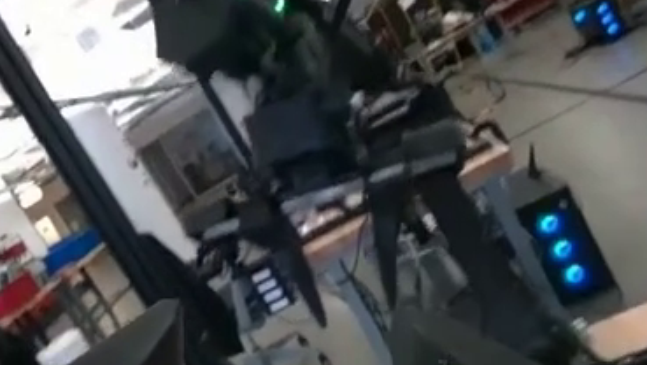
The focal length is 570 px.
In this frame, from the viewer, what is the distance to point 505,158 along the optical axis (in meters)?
1.905

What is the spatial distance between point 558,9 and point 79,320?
5.717 m

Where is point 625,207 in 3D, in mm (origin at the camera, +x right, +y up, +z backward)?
(1483, -138, -3073)

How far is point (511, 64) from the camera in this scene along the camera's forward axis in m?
6.591

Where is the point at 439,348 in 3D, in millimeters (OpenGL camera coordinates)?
(17, -25, -87)

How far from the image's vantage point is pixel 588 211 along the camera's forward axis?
3.227m

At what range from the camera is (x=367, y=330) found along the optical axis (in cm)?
201.5

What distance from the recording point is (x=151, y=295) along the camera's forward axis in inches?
26.69

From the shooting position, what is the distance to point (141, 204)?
4.834 meters

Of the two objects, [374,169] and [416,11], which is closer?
[374,169]

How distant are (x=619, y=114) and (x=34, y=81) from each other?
442.9 centimetres

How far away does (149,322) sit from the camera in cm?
8.9

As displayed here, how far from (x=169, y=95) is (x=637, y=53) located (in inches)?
162.31

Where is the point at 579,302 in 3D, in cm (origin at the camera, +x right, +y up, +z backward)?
(101.2, -48.8, -241.3)

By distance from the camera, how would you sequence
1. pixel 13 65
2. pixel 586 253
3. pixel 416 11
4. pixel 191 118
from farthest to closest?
pixel 416 11
pixel 191 118
pixel 586 253
pixel 13 65

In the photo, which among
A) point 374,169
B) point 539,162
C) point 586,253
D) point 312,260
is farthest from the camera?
point 539,162

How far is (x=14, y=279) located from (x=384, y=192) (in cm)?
449.1

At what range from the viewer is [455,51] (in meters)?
6.233

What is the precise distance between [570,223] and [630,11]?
4.765 m

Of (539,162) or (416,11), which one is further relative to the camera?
(416,11)

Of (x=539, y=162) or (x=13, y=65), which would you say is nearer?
(x=13, y=65)

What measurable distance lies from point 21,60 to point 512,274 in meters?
0.609

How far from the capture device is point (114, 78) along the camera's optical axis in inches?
194.53
